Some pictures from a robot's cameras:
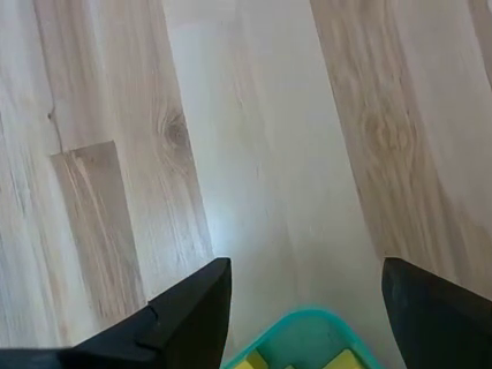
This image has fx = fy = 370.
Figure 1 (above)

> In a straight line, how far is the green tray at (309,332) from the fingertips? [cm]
10.9 cm
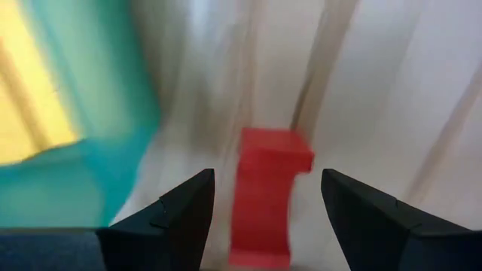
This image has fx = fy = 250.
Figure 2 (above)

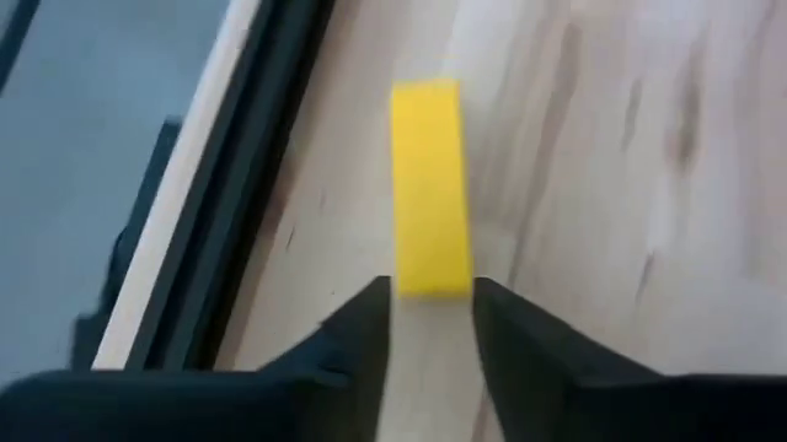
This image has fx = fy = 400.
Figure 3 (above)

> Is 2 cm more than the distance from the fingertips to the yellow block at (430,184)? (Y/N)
N
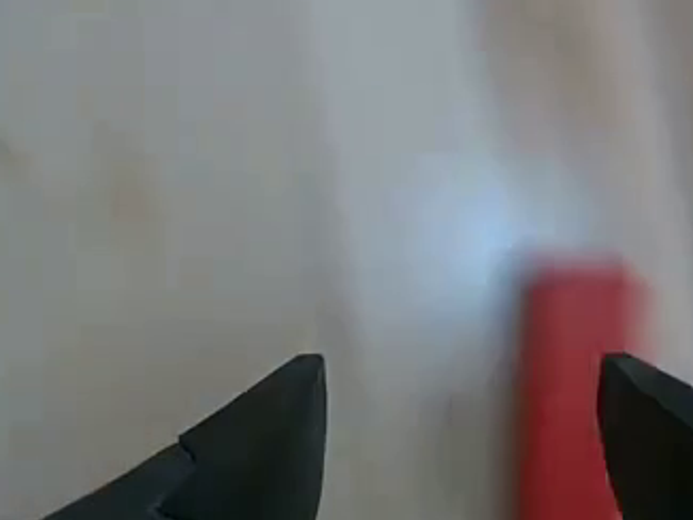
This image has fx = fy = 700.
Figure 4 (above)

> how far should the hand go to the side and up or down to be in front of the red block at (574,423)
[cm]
2.9 cm to the right, then 2.9 cm down
